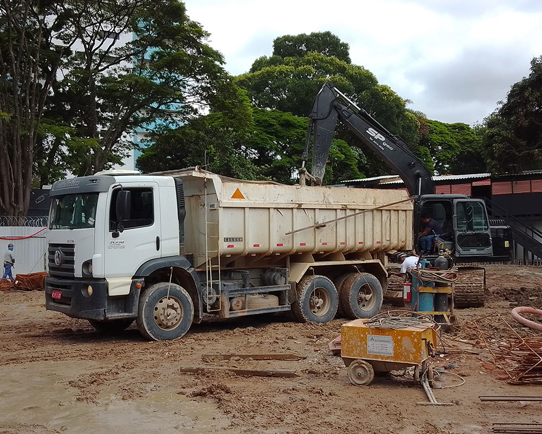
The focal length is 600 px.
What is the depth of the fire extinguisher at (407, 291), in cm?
1093.8
